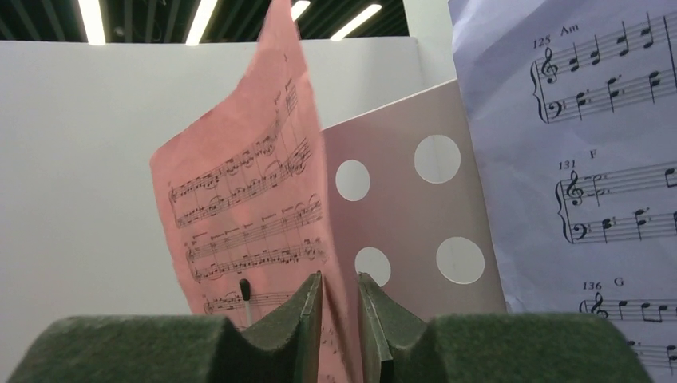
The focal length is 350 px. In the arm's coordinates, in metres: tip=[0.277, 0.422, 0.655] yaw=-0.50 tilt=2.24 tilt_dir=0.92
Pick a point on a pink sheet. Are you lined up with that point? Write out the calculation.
Pink sheet: at (238, 171)
Spot straight below the gripper: (339, 280)
Gap right in the picture ~ -0.042 m
Gap up in the picture ~ 0.037 m
Picture right, in the arm's axes = (cos(yaw), sin(yaw)) = (cos(-0.50), sin(-0.50)) = (0.878, -0.479)
Picture up, in the arm's axes = (-sin(yaw), cos(yaw)) = (0.479, 0.878)
Move = gap right * picture right + gap up * picture up = -0.042 * (0.878, -0.479) + 0.037 * (0.479, 0.878) = (-0.019, 0.053) m
New position = tip + move = (0.277, 0.422) + (-0.019, 0.053) = (0.258, 0.475) m
Distance to move = sqrt((-0.019)**2 + 0.053**2) = 0.056 m
Lined up (within 0.02 m)? 0.056 >= 0.02, so no
